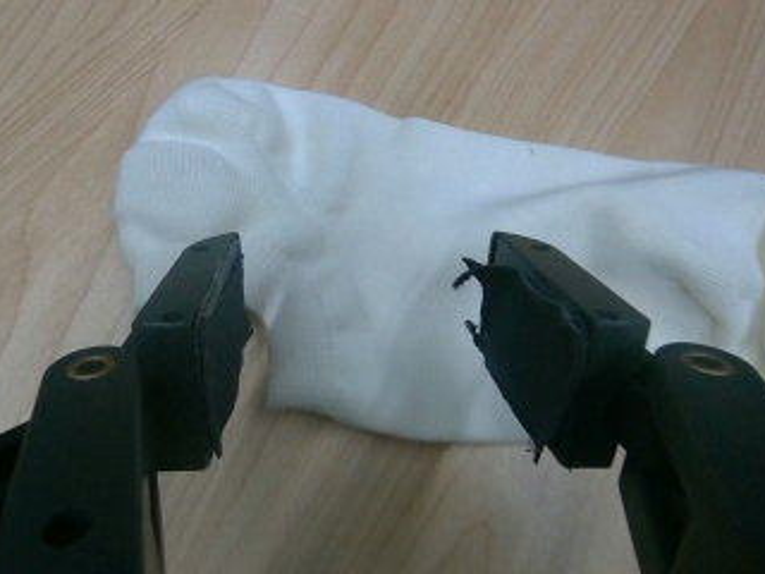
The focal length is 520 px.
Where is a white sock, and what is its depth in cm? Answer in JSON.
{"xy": [362, 197], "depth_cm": 10.7}
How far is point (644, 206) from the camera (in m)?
0.12
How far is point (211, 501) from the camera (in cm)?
11.0
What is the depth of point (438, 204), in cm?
10.7
